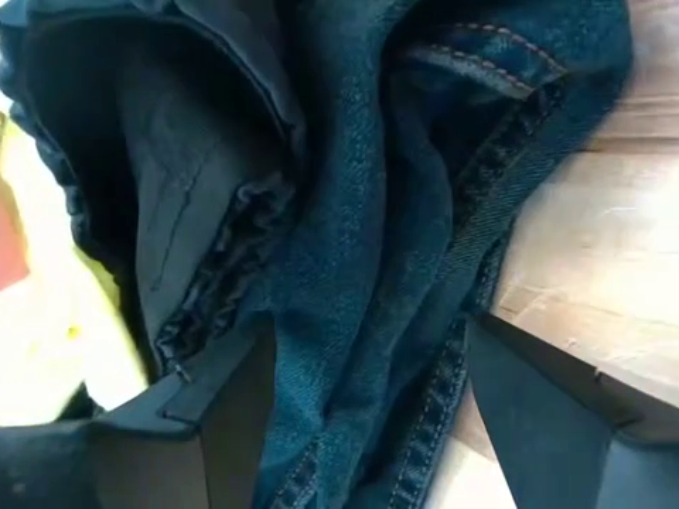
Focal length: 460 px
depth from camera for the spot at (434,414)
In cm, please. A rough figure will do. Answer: Somewhere near 15 cm.
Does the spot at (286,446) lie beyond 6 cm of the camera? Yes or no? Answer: yes
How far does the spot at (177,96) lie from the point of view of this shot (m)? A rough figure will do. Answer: Maybe 0.09 m.
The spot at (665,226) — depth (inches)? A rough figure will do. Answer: It's 4 in away.
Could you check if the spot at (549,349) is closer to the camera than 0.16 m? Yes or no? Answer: yes
